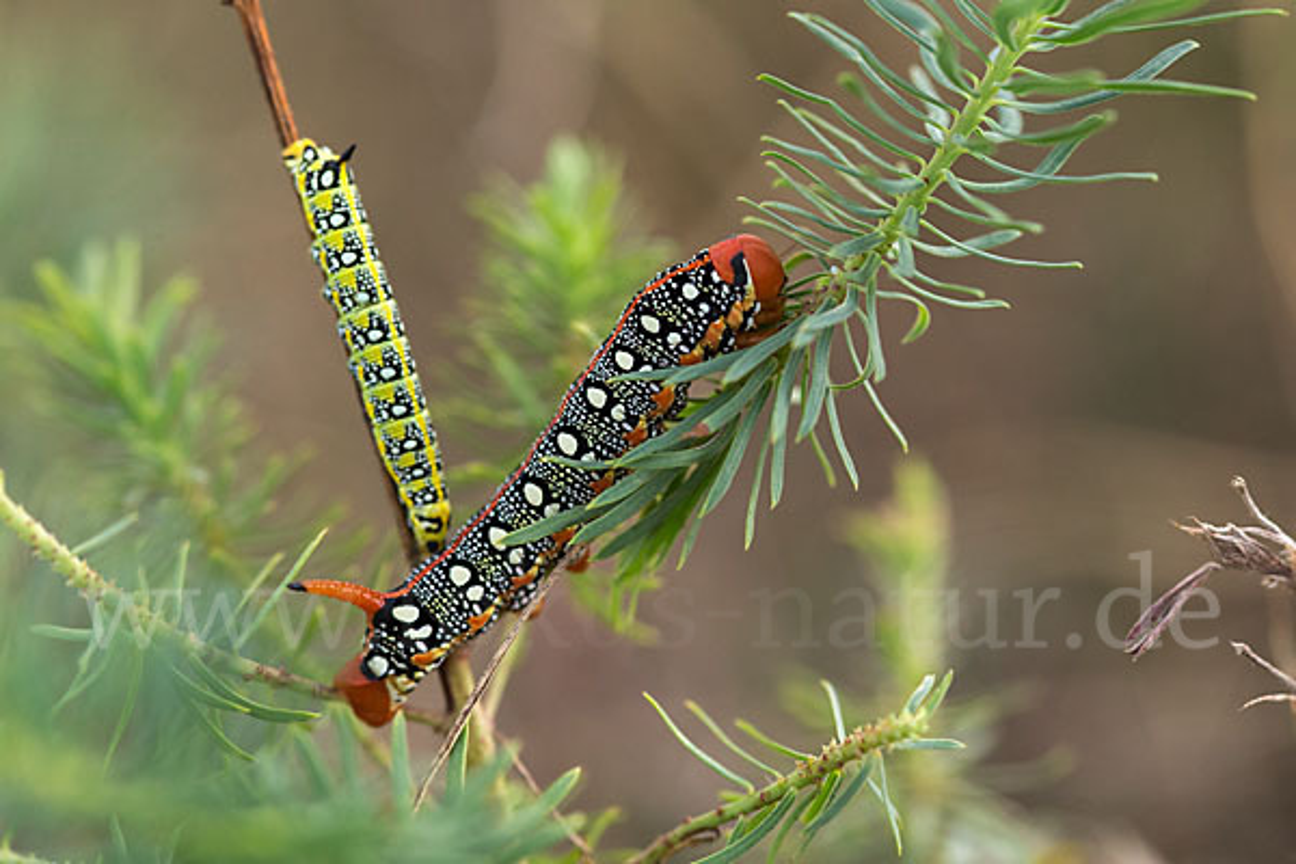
Depth estimate for the narrow green leaf at (1107, 96), please. No need to be exact.
=> Along the camera's viewing axis, the narrow green leaf at (1107, 96) is 171 mm out.
The spot at (882, 225) is how far from the camera? No need to be exact.
=> The spot at (882, 225) lies at roughly 183 mm from the camera.
Depth difference? the caterpillar body segment at (554, 487) vs. the green plant stem at (949, 147). No need to be exact.
=> The front-to-back separation from the green plant stem at (949, 147) back to the caterpillar body segment at (554, 487) is 44 mm.
How far do you reckon the thin branch at (478, 694) is from the green plant stem at (949, 147)? No need to be exact.
=> From the thin branch at (478, 694) to the green plant stem at (949, 147) it is 82 mm.
How much extra distance from the camera does the spot at (156, 459) have compared with the spot at (644, 409)? No need to be exact.
=> The extra depth of the spot at (156, 459) over the spot at (644, 409) is 45 mm.
Taking depth into account, what's the distance between the spot at (156, 459) and the spot at (640, 413)? No need to be exact.
=> A straight line from the spot at (156, 459) to the spot at (640, 413) would be 92 mm long.
What depth would a depth sensor at the camera report for the thin branch at (478, 694)? No need to be exact.
=> In camera coordinates, the thin branch at (478, 694) has a depth of 183 mm.
